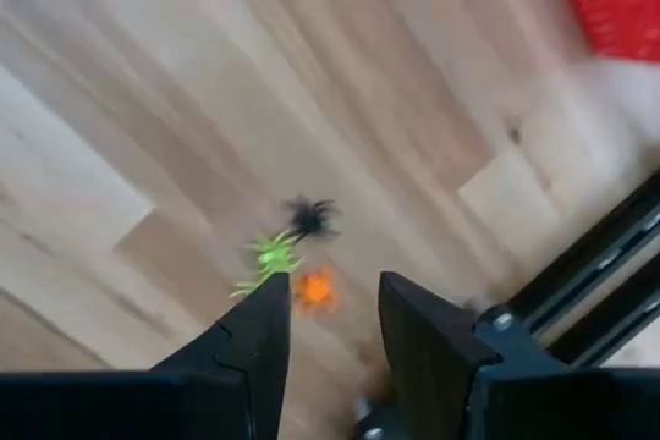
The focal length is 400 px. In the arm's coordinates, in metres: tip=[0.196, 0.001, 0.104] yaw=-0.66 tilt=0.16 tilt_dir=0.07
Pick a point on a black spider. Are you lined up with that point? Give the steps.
Black spider: at (313, 214)
Spot straight below the gripper: (297, 201)
Offset right in the picture: about 0.009 m
Offset up in the picture: about -0.008 m
Picture right, in the arm's axes = (cos(yaw), sin(yaw)) = (cos(-0.66), sin(-0.66)) = (0.790, -0.613)
Picture up, in the arm's axes = (-sin(yaw), cos(yaw)) = (0.613, 0.790)
Move = offset right * picture right + offset up * picture up = 0.009 * (0.790, -0.613) + (-0.008) * (0.613, 0.790) = (0.002, -0.012) m
New position = tip + move = (0.196, 0.001) + (0.002, -0.012) = (0.198, -0.011) m
Distance to move = sqrt(0.002^2 + (-0.012)^2) = 0.012 m
Lined up (within 0.02 m)? 0.012 < 0.02, so yes
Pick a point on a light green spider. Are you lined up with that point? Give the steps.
Light green spider: at (273, 249)
Spot straight below the gripper: (297, 201)
Offset right in the picture: about -0.014 m
Offset up in the picture: about -0.029 m
Picture right, in the arm's axes = (cos(yaw), sin(yaw)) = (cos(-0.66), sin(-0.66)) = (0.790, -0.613)
Picture up, in the arm's axes = (-sin(yaw), cos(yaw)) = (0.613, 0.790)
Move = offset right * picture right + offset up * picture up = -0.014 * (0.790, -0.613) + (-0.029) * (0.613, 0.790) = (-0.029, -0.014) m
New position = tip + move = (0.196, 0.001) + (-0.029, -0.014) = (0.167, -0.013) m
Distance to move = sqrt((-0.029)^2 + (-0.014)^2) = 0.032 m
Lined up (within 0.02 m)? 0.032 >= 0.02, so no
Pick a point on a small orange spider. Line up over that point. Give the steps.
Small orange spider: at (315, 295)
Spot straight below the gripper: (297, 201)
Offset right in the picture: about 0.012 m
Offset up in the picture: about -0.059 m
Picture right, in the arm's axes = (cos(yaw), sin(yaw)) = (cos(-0.66), sin(-0.66)) = (0.790, -0.613)
Picture up, in the arm's axes = (-sin(yaw), cos(yaw)) = (0.613, 0.790)
Move = offset right * picture right + offset up * picture up = 0.012 * (0.790, -0.613) + (-0.059) * (0.613, 0.790) = (-0.027, -0.054) m
New position = tip + move = (0.196, 0.001) + (-0.027, -0.054) = (0.169, -0.053) m
Distance to move = sqrt((-0.027)^2 + (-0.054)^2) = 0.060 m
Lined up before the move (within 0.02 m)? 0.060 >= 0.02, so no
